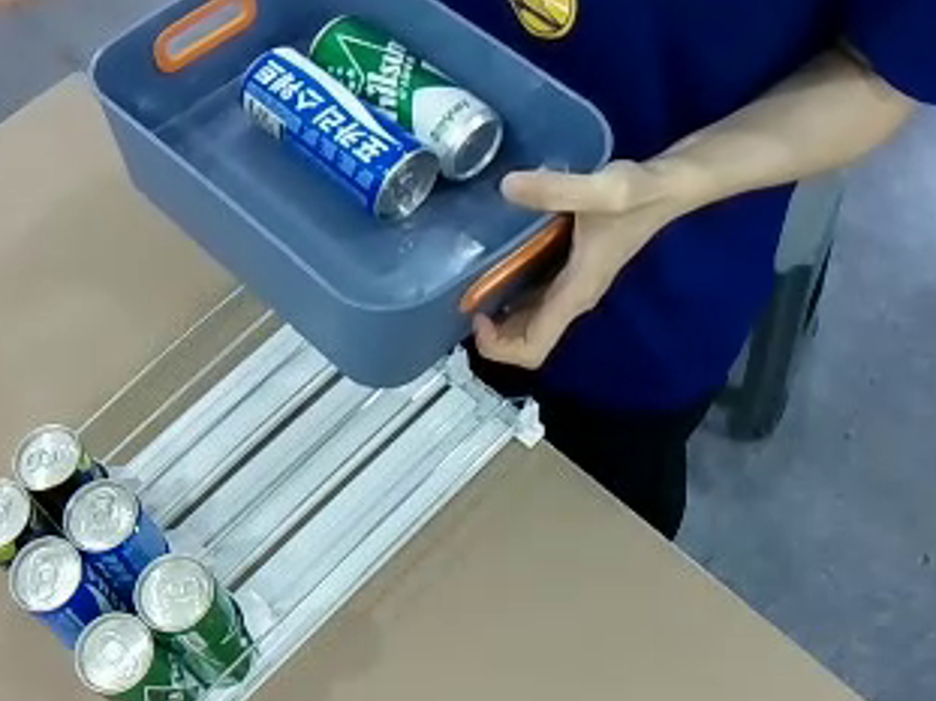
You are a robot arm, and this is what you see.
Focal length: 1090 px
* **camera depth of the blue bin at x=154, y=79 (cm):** 64.1
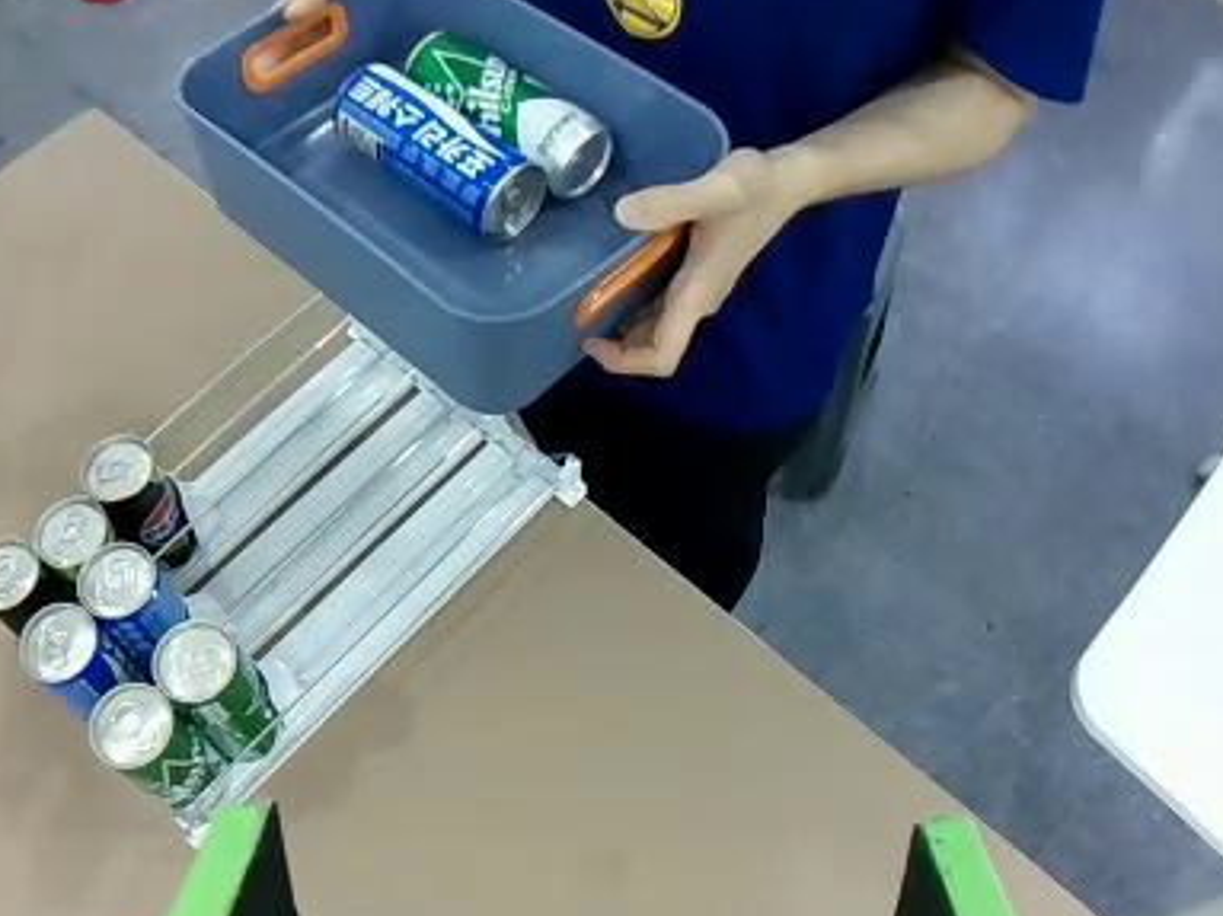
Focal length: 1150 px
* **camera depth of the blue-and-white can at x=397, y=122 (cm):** 63.2
